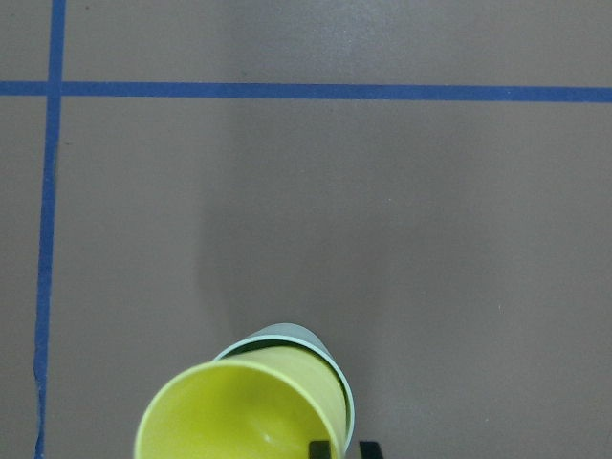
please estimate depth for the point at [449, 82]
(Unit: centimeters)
29.6 cm
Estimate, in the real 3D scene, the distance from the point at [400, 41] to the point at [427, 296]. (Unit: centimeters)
17.2 cm
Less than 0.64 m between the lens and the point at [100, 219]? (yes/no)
yes
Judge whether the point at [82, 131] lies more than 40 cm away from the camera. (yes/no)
no
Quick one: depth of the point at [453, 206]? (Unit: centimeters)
29.4 cm
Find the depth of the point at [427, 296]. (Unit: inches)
11.5 in
